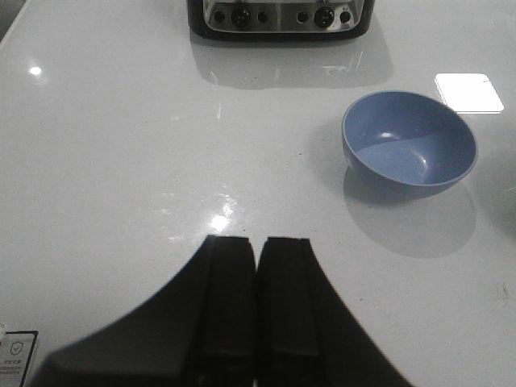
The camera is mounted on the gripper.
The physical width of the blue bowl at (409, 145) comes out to 13.4 cm.
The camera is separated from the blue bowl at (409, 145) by 46.3 cm.
